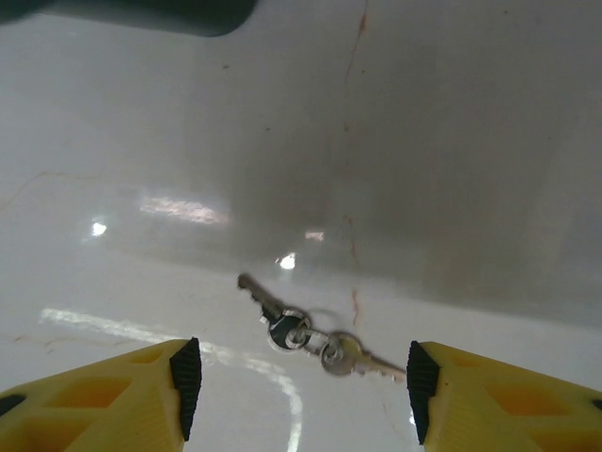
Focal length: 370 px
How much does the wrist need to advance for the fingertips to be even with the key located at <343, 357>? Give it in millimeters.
21 millimeters
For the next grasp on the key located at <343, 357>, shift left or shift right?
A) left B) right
B)
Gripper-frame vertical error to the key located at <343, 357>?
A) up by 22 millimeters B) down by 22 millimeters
B)
